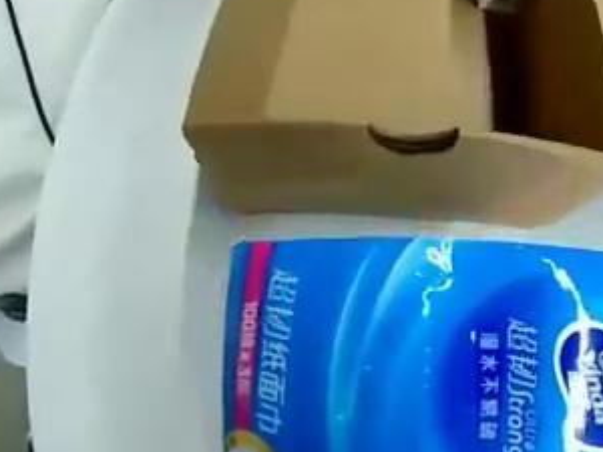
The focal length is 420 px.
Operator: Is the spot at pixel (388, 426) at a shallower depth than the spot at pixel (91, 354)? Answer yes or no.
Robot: yes
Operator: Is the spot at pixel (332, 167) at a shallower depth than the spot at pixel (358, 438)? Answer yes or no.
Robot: no
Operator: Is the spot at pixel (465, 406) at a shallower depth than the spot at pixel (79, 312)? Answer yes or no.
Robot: yes
